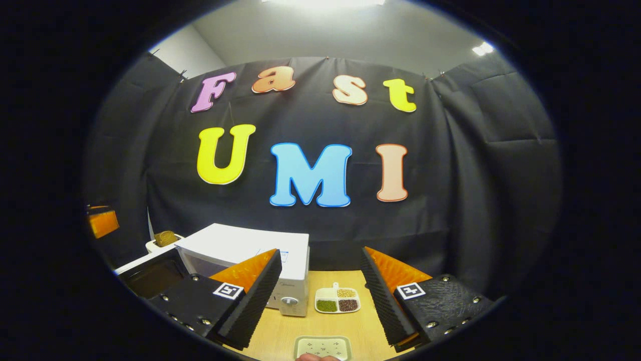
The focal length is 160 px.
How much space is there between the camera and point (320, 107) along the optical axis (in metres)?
0.69

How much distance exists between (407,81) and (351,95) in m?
0.49

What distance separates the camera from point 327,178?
69.2cm

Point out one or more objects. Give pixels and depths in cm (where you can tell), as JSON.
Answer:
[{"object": "white divided dish", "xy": [337, 300], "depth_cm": 42.4}, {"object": "wooden desk", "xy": [360, 326]}]

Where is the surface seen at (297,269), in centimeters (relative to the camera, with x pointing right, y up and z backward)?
(-5.7, -23.0, -32.6)

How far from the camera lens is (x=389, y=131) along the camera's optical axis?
0.72 m

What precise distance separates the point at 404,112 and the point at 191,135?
1.16 m

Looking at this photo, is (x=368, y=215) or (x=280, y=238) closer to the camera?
(x=280, y=238)

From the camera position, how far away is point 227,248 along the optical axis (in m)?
0.37

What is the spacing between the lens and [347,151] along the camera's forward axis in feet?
2.29

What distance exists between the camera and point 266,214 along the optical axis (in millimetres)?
658

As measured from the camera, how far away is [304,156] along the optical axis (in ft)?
2.23

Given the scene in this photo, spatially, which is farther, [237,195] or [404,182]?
[404,182]

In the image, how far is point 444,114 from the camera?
2.259ft

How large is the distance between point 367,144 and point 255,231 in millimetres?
649

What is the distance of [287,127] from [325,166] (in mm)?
267

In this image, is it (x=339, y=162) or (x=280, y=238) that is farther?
(x=339, y=162)

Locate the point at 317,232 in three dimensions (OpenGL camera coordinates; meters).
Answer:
(-0.019, -0.244, -0.679)
